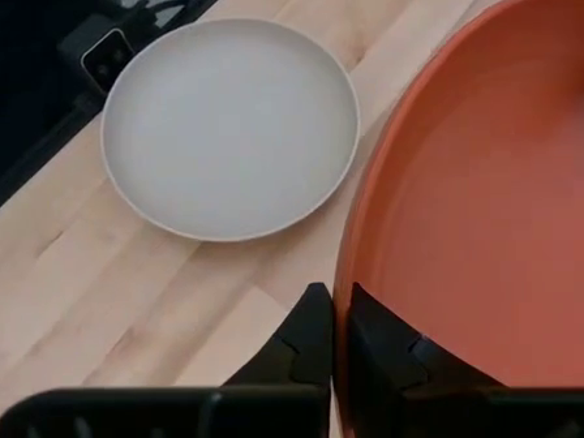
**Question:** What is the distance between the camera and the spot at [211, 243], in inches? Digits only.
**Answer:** 12.5

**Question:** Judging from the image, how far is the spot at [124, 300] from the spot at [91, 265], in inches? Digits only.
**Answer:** 1.5

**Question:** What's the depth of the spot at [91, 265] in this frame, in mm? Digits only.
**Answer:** 315

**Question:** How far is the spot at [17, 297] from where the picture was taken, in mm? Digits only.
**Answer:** 309

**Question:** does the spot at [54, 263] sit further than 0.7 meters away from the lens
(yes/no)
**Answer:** No.

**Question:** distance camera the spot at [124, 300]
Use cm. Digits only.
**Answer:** 30.6

